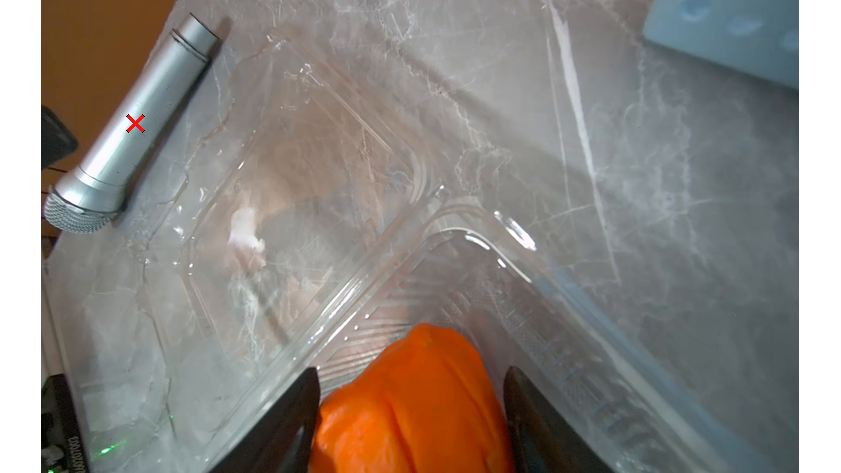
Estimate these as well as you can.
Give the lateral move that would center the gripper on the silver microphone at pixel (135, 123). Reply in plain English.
The off-center distance of the silver microphone at pixel (135, 123) from the gripper centerline is 26.6 centimeters left.
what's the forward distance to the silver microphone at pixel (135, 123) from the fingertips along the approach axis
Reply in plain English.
The silver microphone at pixel (135, 123) lies ahead of the gripper tips, along the gripper axis, by 20.4 centimeters.
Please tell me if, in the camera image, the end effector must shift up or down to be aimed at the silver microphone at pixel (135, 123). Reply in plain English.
Going by the hand-eye camera, the hand must shift toward the silver microphone at pixel (135, 123) up.
